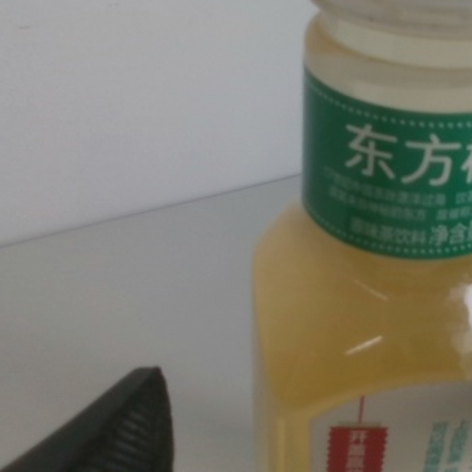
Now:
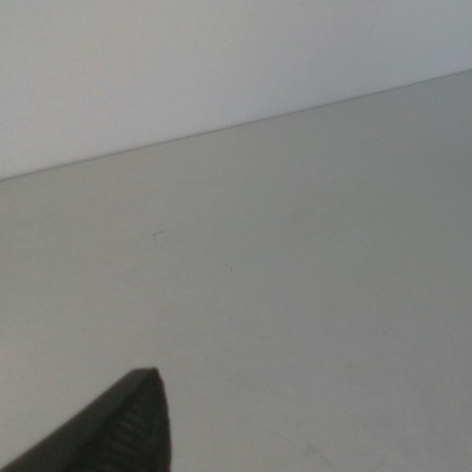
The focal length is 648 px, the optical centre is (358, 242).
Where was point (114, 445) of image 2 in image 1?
on the gripper
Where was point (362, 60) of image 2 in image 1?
[185, 145]
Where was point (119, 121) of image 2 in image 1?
out of view
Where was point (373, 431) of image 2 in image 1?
out of view
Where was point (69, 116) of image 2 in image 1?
out of view
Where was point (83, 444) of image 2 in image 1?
on the gripper
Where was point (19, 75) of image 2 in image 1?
out of view
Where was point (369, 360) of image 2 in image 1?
out of view
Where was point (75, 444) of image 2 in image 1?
on the gripper
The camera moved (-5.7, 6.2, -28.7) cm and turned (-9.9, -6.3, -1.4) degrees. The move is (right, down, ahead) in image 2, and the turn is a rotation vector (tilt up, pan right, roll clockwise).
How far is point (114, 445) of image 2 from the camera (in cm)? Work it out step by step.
In image 1: it moves with the camera, so can't triangulate
Depth by eye ≈ 9.2 cm
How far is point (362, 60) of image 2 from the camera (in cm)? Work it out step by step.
In image 1: (185, 145)
Lens distortion: small
With the camera's turn undone = (185, 145) rotated by (9.9, 6.3, 1.4) degrees = (258, 26)
Shift in x = 258 - 362 = -104 px
Pixels from centre = 258 - 358 = -100 px
Depth = (focal length × move right - pixels from centre × move ahead) / shift = (648 × (-5.7) - (-100) × (-28.7)) / (-104) = (-3693.6 - 2870) / (-104) = -6563.6 / (-104) = 63.1 cm
